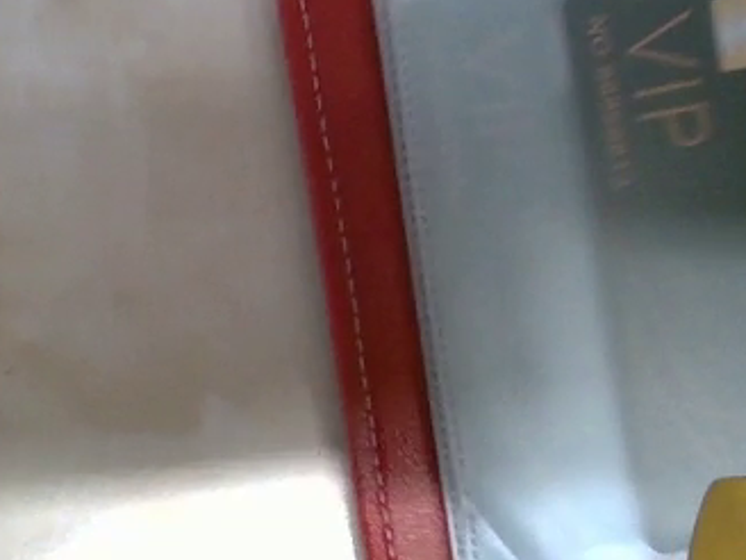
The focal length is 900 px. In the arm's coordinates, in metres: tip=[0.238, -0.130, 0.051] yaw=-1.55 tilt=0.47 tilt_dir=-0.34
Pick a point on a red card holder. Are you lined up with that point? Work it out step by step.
Red card holder: at (344, 319)
Spot straight below the gripper: (200, 413)
Offset right in the image ≈ 0.021 m
Offset up in the image ≈ 0.014 m
Image right, in the arm's axes = (cos(yaw), sin(yaw)) = (cos(-1.55), sin(-1.55)) = (0.021, -1.000)
Image up, in the arm's axes = (-sin(yaw), cos(yaw)) = (1.000, 0.021)
Move = offset right × image right + offset up × image up = 0.021 × (0.021, -1.000) + 0.014 × (1.000, 0.021) = (0.014, -0.021) m
Goal = tip + move = (0.238, -0.130) + (0.014, -0.021) = (0.252, -0.151) m
Distance to move = √(0.014² + (-0.021)²) = 0.025 m
Lined up (within 0.02 m)? 0.025 ≥ 0.02, so no
